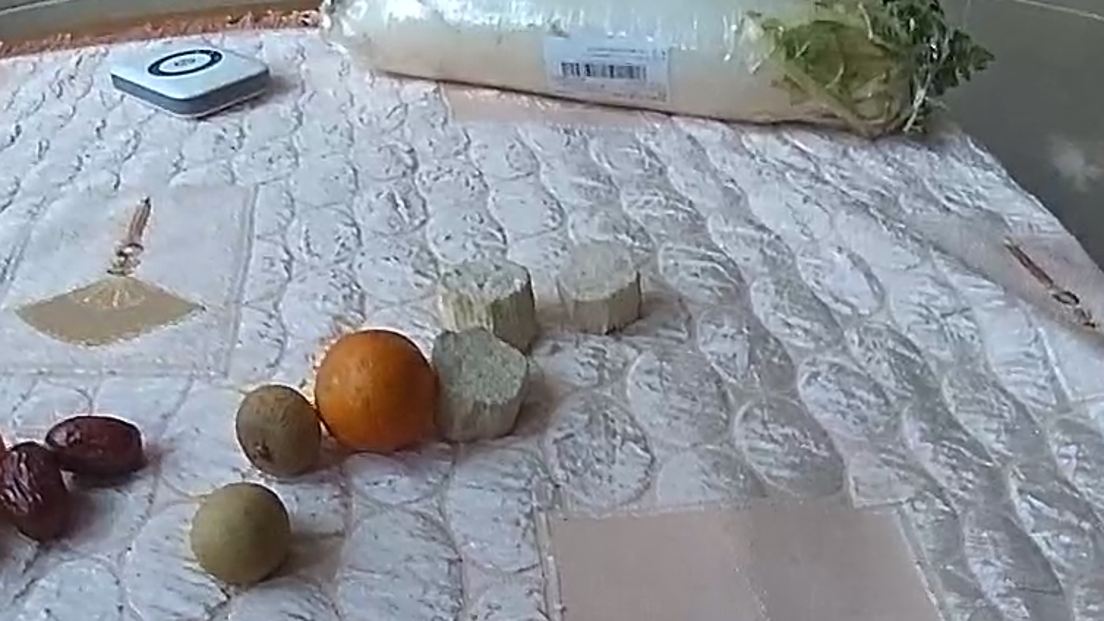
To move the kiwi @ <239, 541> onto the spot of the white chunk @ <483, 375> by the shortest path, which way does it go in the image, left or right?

Right

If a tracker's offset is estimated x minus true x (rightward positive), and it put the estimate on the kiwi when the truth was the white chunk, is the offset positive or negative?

Negative

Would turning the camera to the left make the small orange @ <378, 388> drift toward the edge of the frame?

No

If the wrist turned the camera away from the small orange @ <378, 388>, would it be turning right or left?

Right

